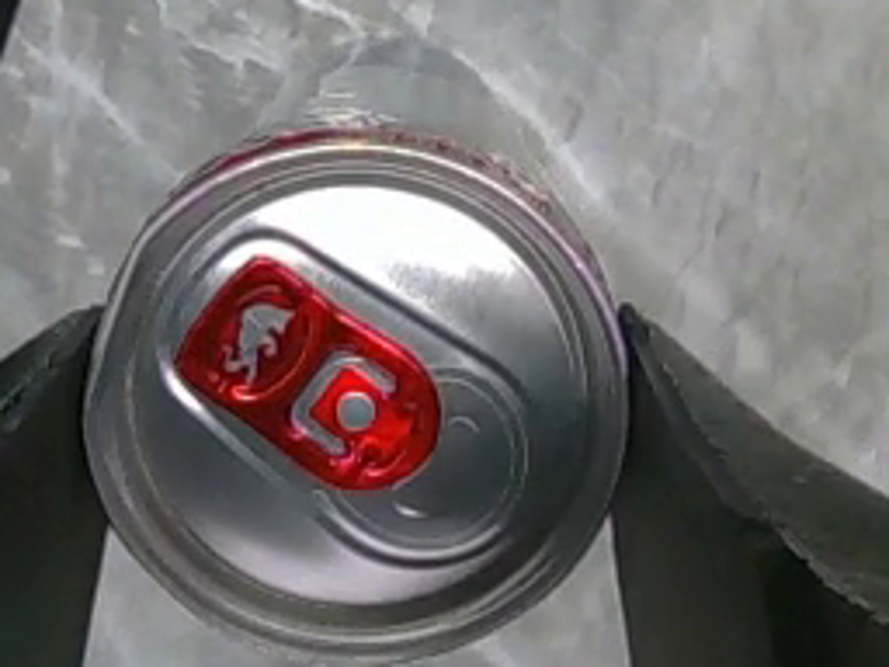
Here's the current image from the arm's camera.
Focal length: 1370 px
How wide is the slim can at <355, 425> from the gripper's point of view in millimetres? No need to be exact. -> roughly 52 mm
